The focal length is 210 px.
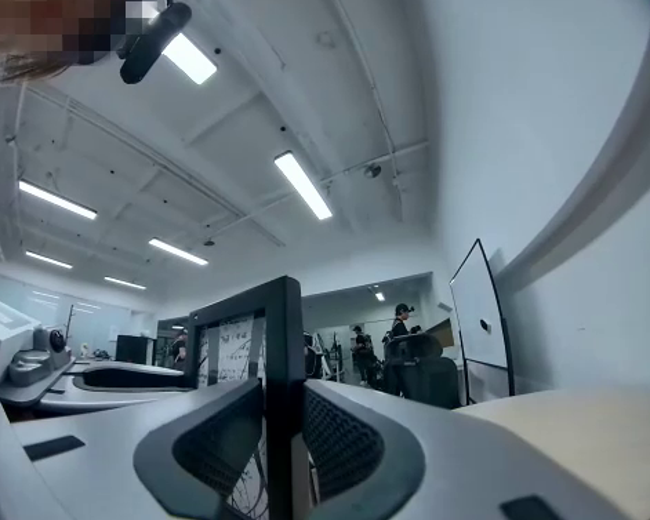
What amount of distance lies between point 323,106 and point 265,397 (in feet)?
8.32

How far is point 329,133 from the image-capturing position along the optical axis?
227.6cm

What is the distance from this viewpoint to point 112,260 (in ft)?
12.92

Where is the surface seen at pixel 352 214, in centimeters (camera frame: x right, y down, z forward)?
(49.9, -80.9, 370.2)

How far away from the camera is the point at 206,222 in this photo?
3791mm

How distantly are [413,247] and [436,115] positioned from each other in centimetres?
236.3

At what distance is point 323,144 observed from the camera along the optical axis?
236.5 cm

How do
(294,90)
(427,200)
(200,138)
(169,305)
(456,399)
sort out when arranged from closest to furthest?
(456,399) → (294,90) → (200,138) → (427,200) → (169,305)

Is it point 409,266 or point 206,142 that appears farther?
point 409,266

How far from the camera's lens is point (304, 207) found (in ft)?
12.05

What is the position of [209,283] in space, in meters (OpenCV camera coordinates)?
(-3.075, 0.612, 4.927)

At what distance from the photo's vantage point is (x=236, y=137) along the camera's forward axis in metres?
2.19

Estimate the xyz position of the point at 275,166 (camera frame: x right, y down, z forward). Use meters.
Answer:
(-0.661, -1.331, 2.724)

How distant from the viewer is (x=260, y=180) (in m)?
2.91

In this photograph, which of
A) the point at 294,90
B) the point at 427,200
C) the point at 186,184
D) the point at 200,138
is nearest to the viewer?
the point at 294,90

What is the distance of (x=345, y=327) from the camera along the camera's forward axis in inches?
199.27

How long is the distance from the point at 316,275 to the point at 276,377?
4.04 m

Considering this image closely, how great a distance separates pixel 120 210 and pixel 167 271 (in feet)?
9.19

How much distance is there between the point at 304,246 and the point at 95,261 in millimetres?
6050

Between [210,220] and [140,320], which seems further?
[140,320]

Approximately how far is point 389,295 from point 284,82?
458.6cm

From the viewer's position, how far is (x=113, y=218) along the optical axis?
299.4 cm

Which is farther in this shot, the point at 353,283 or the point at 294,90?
the point at 353,283
